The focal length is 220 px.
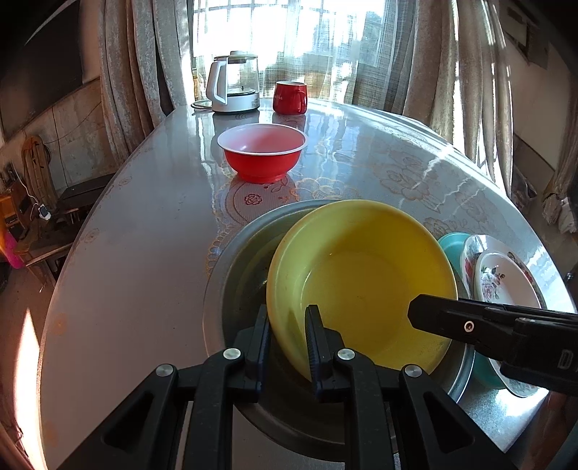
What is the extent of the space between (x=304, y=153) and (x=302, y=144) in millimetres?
104

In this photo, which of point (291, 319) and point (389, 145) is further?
point (389, 145)

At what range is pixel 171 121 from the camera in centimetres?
46.6

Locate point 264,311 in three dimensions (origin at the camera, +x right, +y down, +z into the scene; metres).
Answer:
(-0.011, 0.030, 0.109)

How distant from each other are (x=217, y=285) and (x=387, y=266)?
0.369ft

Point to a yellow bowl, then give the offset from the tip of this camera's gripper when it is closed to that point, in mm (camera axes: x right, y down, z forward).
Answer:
(361, 286), offset (50, -12, 12)

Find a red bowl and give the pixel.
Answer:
(263,152)

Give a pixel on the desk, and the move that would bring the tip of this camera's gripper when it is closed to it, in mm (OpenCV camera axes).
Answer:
[145,231], offset (-158, -57, 79)

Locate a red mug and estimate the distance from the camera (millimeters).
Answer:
[289, 97], 442 millimeters

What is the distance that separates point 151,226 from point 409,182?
1.255ft

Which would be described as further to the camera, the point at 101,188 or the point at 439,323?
the point at 101,188

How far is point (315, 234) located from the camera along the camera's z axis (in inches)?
5.22

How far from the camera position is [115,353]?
0.125m

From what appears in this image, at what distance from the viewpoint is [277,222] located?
0.156 m

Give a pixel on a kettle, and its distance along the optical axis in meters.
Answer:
[235, 83], 0.759 meters

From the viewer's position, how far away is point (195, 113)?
499mm

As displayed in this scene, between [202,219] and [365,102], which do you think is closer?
[202,219]

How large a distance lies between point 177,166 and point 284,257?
11.35 inches

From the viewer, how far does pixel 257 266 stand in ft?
0.484

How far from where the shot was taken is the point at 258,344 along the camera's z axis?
8.5 centimetres

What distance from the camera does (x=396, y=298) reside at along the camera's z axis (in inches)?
5.36

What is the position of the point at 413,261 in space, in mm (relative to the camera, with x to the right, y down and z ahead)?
(86, 7, 134)
